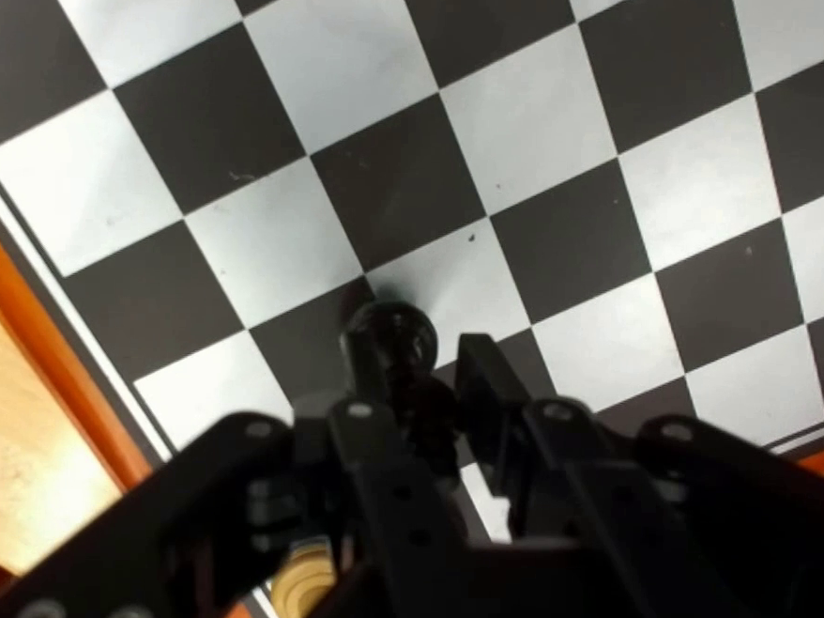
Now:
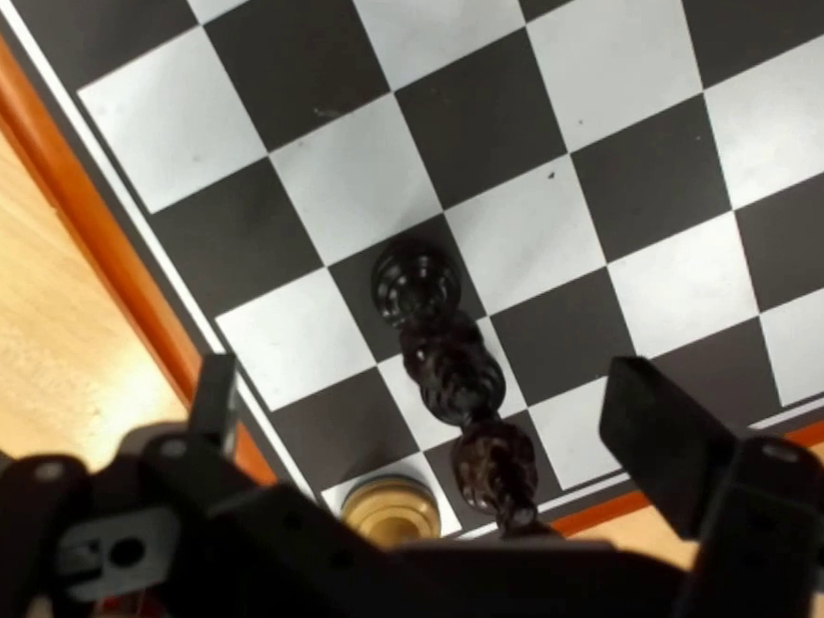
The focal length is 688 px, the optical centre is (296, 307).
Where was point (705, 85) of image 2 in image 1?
[619, 150]
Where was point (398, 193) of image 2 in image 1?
[318, 255]
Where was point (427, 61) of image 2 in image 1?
[342, 126]
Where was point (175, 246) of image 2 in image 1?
[89, 309]
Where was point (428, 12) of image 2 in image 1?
[341, 78]
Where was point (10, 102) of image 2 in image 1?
out of view
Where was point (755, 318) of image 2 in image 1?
[681, 379]
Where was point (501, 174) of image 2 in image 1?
[421, 236]
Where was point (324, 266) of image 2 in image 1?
[245, 328]
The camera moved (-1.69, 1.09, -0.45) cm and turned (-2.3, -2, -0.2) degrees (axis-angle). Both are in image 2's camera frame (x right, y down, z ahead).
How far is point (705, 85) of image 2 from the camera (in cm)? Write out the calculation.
In image 1: (619, 150)
Lens distortion: small
Corrected for the turn = (619, 150) rotated by (2.3, 2, 0.2) degrees = (653, 119)
Parallax in x = 653 − 705 = -52 px
Pixels from centre = 653 − 296 = 357 px
Depth = (focal length × move right − pixels from centre × move ahead) ÷ parallax = (688 × (-1.69) − 357 × (-0.45)) ÷ (-52) = (-1162.72 − (-160.65)) ÷ (-52) = -1002.07 ÷ (-52) = 19.3 cm
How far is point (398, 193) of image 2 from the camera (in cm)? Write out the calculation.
In image 1: (318, 255)
Lens distortion: small
Corrected for the turn = (318, 255) rotated by (2.3, 2, 0.2) degrees = (342, 227)
Parallax in x = 342 − 398 = -56 px
Pixels from centre = 342 − 296 = 46 px
Depth = (focal length × move right − pixels from centre × move ahead) ÷ parallax = (688 × (-1.69) − 46 × (-0.45)) ÷ (-56) = (-1162.72 − (-20.7)) ÷ (-56) = -1142.02 ÷ (-56) = 20.4 cm
